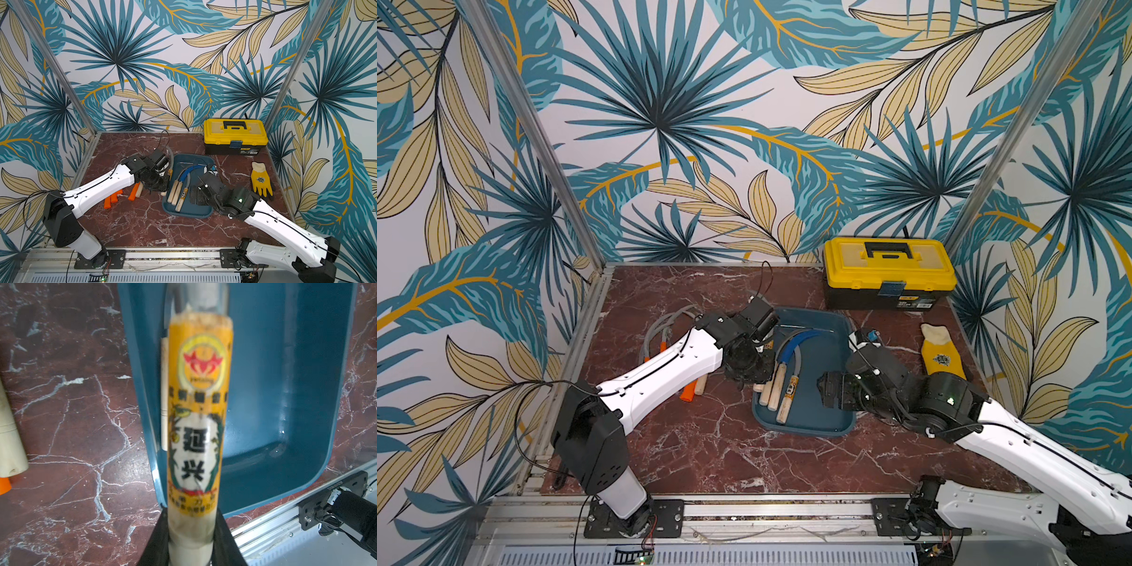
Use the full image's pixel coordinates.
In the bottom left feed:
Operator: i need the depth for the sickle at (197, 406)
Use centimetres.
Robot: 4.9 centimetres.
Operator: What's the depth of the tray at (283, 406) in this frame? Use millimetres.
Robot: 267 millimetres.
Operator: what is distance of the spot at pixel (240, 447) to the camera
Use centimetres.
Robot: 26.3 centimetres.
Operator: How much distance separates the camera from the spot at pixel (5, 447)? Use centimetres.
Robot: 16.1 centimetres.
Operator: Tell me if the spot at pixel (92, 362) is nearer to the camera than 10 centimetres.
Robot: No.
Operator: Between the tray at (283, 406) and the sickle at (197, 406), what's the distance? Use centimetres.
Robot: 27.1 centimetres.
